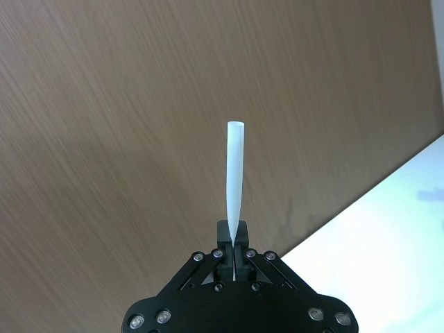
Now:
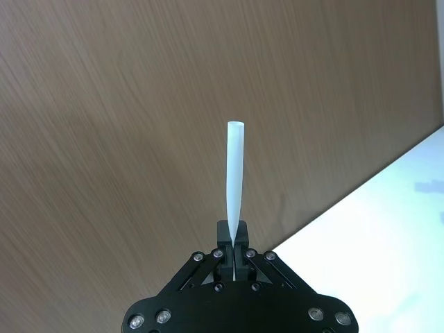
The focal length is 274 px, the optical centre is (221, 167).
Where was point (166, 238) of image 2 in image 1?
[173, 251]
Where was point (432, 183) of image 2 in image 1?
[433, 191]
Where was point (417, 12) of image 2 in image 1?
[412, 25]
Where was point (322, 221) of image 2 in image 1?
[325, 231]
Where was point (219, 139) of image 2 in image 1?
[222, 155]
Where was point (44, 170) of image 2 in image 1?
[57, 190]
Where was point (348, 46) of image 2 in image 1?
[346, 60]
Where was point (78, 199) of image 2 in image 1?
[89, 217]
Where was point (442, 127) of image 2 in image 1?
[442, 135]
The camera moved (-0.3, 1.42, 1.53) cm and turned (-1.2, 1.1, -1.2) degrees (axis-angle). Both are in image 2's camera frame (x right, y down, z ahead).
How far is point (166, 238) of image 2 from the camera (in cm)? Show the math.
Same point in image 1: (173, 251)
Lens distortion: small
Without the rotation = (173, 251) rotated by (1.2, -1.1, 1.2) degrees = (166, 244)
Disparity in y = 244 - 238 = 6 px, too small to triangulate
Estimated depth ~ 40.3 cm
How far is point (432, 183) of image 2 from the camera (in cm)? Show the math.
Same point in image 1: (433, 191)
Lens distortion: small
Without the rotation = (433, 191) rotated by (1.2, -1.1, 1.2) degrees = (424, 189)
Disparity in x = 424 - 432 = -8 px, too small to triangulate
Estimated depth ~ 50.7 cm
